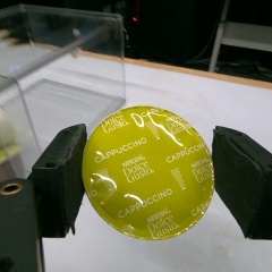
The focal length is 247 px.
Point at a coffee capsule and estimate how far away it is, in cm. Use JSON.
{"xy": [147, 171], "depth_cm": 8.5}
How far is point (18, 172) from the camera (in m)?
0.19
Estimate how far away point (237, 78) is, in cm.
43.8
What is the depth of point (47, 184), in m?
0.07
